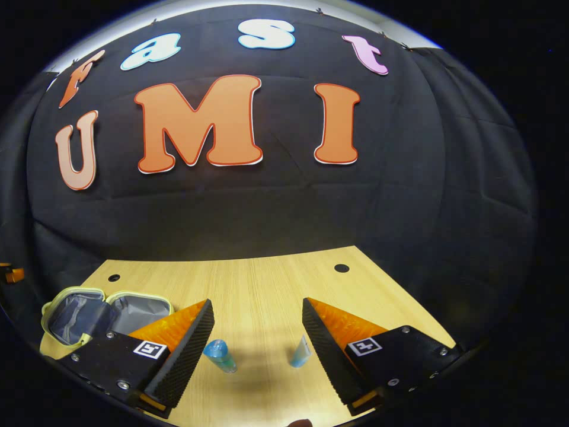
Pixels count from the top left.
Q1. How far away from the viewer does the spot at pixel [369, 287] sit (inches)? A rough figure will do.
A1. about 20 in

Q2. Say the depth of the spot at pixel [246, 331]. I need it in inches. A rough figure will do.
A2. about 14 in

Q3. ok so the spot at pixel [278, 142] and the spot at pixel [279, 314], which one is further away from the camera in this shot
A3. the spot at pixel [278, 142]

Q4. Which of the spot at pixel [325, 348] and the spot at pixel [111, 122] is at the front, depth-wise?
A4. the spot at pixel [325, 348]

Q5. how far apart the spot at pixel [278, 142] and the spot at pixel [369, 287]
I need it in inches. A rough figure will do.
A5. about 22 in

